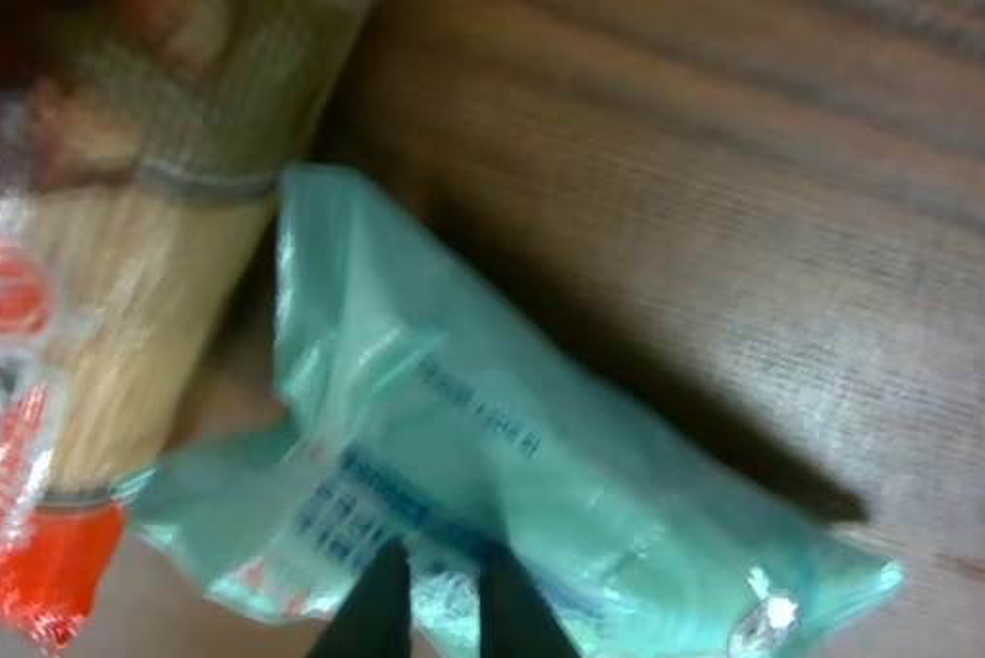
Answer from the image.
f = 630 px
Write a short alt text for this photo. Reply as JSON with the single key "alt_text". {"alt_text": "Two shiny plastic packets lying on a wood-grain surface, with dark gripper tips at the bottom edge"}
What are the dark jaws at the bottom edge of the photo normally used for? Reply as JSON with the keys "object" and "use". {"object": "gripper jaws", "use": "grasping and holding objects"}
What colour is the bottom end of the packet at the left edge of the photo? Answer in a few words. Bright red-orange
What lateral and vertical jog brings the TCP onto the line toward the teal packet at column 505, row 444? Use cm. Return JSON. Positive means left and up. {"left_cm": -1.0, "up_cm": 1.8}
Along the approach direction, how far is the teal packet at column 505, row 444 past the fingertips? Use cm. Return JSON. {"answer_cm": 0.8}
